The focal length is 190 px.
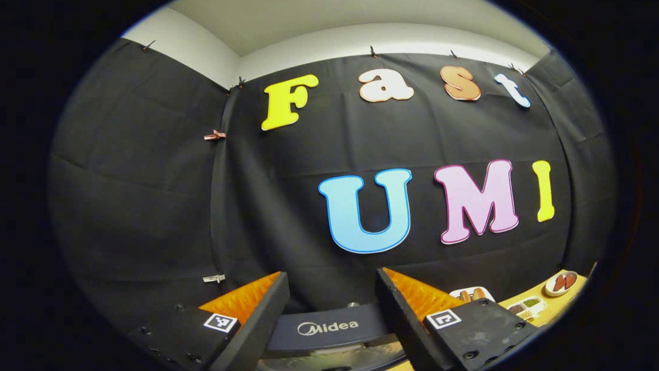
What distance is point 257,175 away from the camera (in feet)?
2.462

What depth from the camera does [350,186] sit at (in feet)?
2.182

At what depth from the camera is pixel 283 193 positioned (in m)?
0.725

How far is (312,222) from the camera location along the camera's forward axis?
26.34 inches

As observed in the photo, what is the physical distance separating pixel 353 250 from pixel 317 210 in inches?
8.10

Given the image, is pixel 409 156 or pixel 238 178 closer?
pixel 409 156

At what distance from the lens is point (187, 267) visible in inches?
19.56

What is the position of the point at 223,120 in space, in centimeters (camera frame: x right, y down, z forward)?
(-59.9, -42.2, 89.5)

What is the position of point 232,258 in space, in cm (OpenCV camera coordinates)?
(-40.3, 34.1, 65.6)

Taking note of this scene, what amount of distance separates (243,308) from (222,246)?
2.432ft

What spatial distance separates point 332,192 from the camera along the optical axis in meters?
0.678

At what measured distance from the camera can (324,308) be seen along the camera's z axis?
550 mm

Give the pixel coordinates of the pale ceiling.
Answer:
[330, 15]

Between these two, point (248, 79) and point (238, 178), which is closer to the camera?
point (238, 178)

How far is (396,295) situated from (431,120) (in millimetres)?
749

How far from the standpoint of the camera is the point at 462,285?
46.4 cm

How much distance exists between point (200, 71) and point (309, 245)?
126.1cm

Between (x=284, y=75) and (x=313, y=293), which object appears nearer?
(x=313, y=293)
